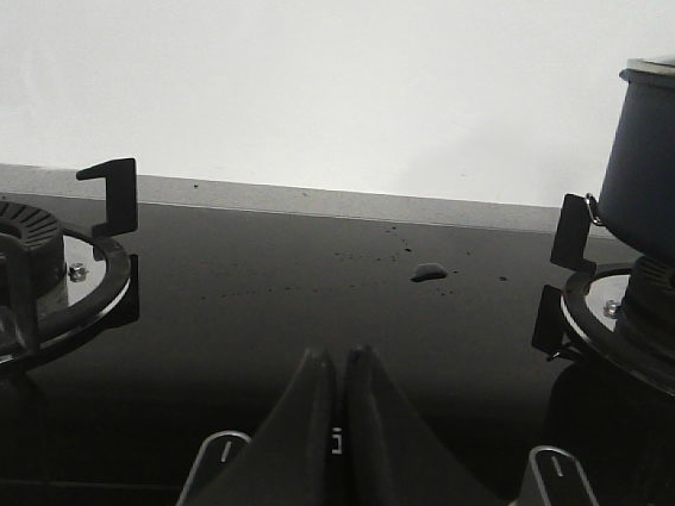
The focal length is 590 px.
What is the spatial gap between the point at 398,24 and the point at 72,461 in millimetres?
433

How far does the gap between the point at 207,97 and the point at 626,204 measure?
375mm

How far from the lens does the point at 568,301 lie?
1.177ft

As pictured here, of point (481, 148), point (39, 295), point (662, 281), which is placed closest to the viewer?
point (39, 295)

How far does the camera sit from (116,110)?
540 millimetres

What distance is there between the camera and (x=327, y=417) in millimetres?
89

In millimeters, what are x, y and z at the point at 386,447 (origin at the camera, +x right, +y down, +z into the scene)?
(6, 26, 80)

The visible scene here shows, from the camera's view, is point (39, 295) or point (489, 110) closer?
point (39, 295)

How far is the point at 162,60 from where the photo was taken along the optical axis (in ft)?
1.714

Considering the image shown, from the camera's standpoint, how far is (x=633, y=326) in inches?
13.04

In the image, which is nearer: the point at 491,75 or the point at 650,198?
the point at 650,198

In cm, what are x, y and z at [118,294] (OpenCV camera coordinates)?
(-12.4, 2.3, 33.7)

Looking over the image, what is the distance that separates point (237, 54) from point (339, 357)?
1.536ft

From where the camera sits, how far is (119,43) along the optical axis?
0.516 m

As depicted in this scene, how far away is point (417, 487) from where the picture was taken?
7.0 cm

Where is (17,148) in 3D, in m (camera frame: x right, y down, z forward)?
(-0.300, -0.098, 0.553)

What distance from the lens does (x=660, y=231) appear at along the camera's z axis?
284 mm

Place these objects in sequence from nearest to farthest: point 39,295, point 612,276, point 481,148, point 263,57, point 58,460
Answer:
point 58,460
point 39,295
point 612,276
point 263,57
point 481,148

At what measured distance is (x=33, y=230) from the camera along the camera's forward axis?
0.331 m

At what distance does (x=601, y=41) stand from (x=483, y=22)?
0.363 feet

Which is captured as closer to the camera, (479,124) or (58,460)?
(58,460)

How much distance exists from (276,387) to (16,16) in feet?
1.412

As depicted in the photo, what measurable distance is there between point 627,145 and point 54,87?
47.5 centimetres
